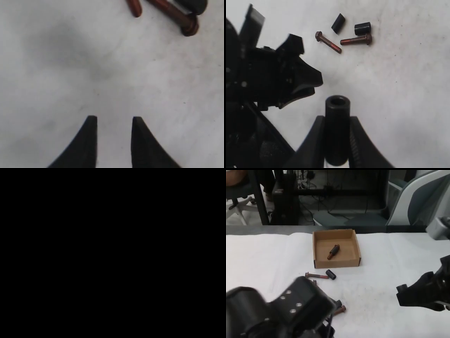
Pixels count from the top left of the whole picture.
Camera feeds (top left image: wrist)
Answer this for the image: the spot at column 187, row 157 closer to the camera than the spot at column 82, row 148?
A. Yes
B. No
Answer: B
How far is the spot at column 191, row 164 from the spot at column 82, row 148?
A. 55.5 centimeters
B. 25.5 centimeters
C. 11.8 centimeters
Answer: B
Farther one, the spot at column 139, row 155 or the spot at column 191, row 164?
A. the spot at column 139, row 155
B. the spot at column 191, row 164
Answer: B
What's the straight distance from the spot at column 134, row 156 over to the spot at column 139, row 155?
A. 2.6 centimeters
B. 1.4 centimeters
Answer: B
Tell me the distance from the camera to the spot at column 82, row 127.
A. 10.2 centimeters
B. 19.7 centimeters
C. 38.1 centimeters
Answer: A
